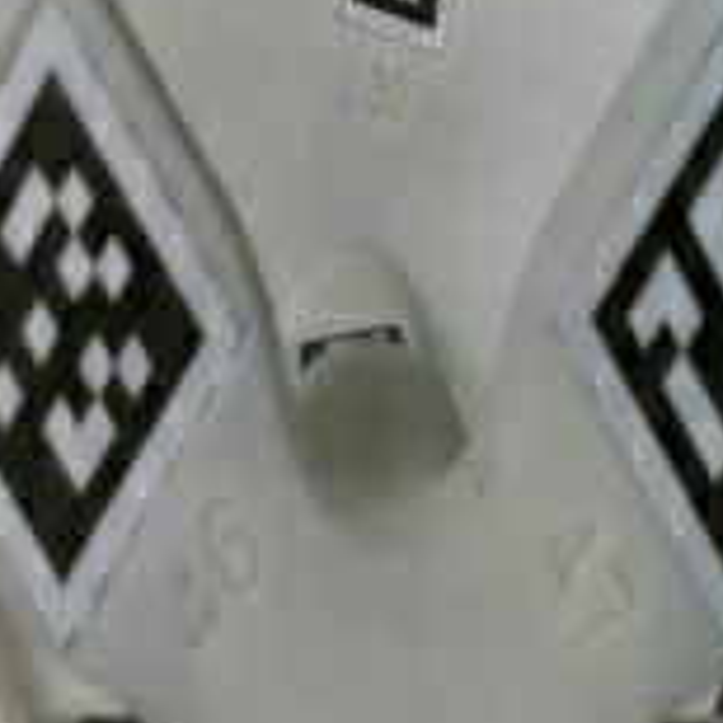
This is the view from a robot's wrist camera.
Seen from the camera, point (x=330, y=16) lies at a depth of one hundred seventy-five millimetres.
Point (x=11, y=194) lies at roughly sixty-two millimetres from the camera.
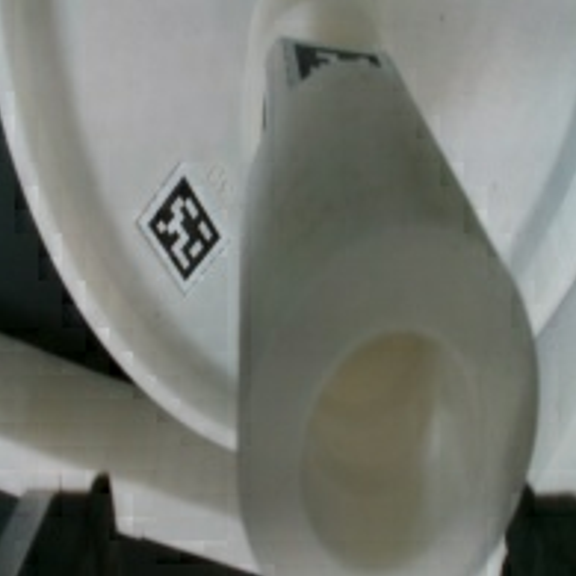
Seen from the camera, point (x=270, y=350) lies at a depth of sixty-nine millimetres.
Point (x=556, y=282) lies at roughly one hundred eighty-one millimetres from the camera.
